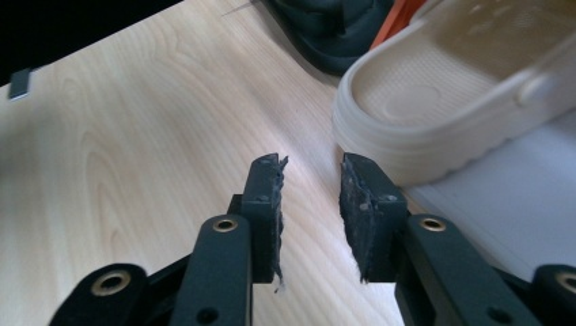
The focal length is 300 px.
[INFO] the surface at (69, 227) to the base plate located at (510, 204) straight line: 30.7 cm
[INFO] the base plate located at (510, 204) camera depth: 17.8 cm
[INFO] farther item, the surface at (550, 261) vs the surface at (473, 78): the surface at (473, 78)
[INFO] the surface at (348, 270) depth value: 18.0 cm
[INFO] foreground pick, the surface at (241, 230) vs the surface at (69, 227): the surface at (241, 230)
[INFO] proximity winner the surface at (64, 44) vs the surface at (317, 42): the surface at (317, 42)
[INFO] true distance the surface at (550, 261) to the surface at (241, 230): 18.1 cm
